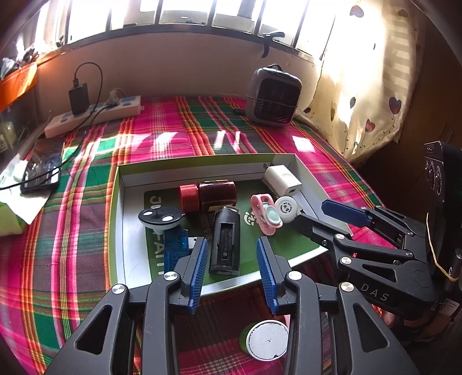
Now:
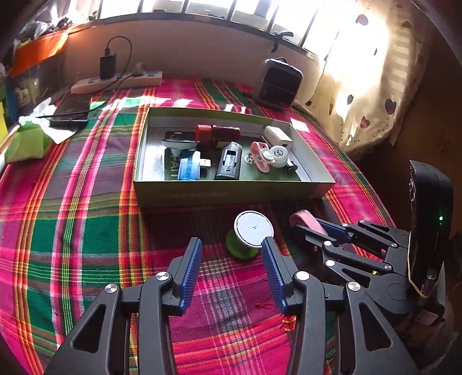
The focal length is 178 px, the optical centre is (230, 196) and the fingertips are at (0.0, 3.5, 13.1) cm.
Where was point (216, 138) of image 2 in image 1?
[206, 201]
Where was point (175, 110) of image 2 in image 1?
[152, 164]
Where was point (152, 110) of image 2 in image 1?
[123, 168]
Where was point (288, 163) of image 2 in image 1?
[298, 214]
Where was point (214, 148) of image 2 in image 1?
[205, 212]
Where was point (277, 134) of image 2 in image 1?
[283, 178]
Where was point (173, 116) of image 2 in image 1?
[150, 172]
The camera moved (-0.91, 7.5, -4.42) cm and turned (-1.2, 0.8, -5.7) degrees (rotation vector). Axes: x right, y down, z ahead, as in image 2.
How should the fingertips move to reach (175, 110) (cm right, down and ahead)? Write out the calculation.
Match in image 1: (152, 164)
Lens distortion: too large to triangulate
Estimated depth: about 22.7 cm
Right of the camera: about -7.9 cm
Down from the camera: about -12.3 cm
From the fingertips = (right, down, depth) - fingertips = (-7.9, -12.3, 22.7) - (0.0, 3.5, 13.1) = (-7.9, -15.8, 9.6) cm
Between the fingers? no
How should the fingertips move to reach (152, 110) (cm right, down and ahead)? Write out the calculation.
Match in image 1: (123, 168)
Lens distortion: too large to triangulate
Estimated depth: about 21.4 cm
Right of the camera: about -11.1 cm
Down from the camera: about -12.2 cm
From the fingertips = (right, down, depth) - fingertips = (-11.1, -12.2, 21.4) - (0.0, 3.5, 13.1) = (-11.1, -15.7, 8.3) cm
Between the fingers? no
